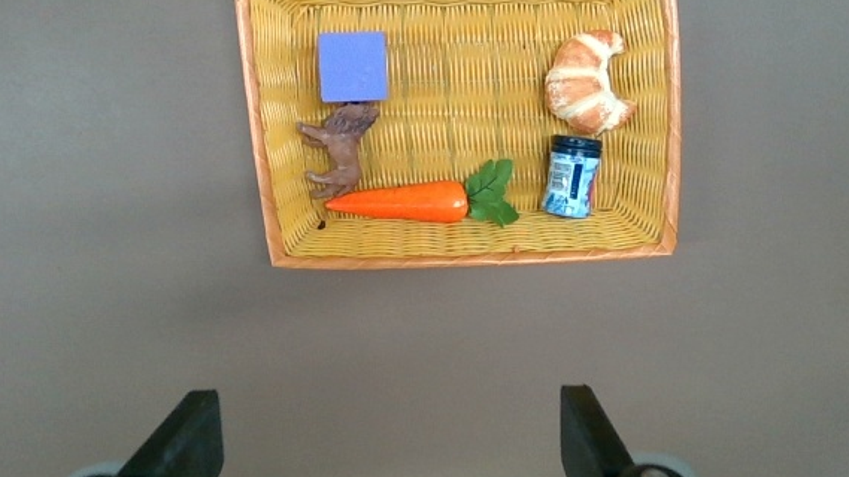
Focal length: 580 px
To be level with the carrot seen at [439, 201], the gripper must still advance 418 millimeters.
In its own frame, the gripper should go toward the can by 154 millimeters right and 41 millimeters up.
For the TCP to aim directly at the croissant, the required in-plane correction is 156 millimeters right and 101 millimeters up.
